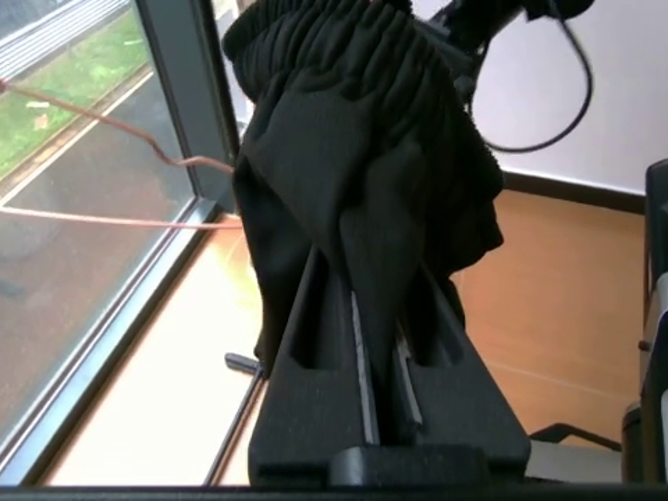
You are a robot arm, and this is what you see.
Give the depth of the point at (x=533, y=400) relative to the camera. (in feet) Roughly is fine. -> 5
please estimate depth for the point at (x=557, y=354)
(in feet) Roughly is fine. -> 5
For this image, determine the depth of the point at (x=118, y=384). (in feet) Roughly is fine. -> 4
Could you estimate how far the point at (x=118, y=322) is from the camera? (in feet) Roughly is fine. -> 4
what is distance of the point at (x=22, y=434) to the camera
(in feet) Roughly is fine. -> 4
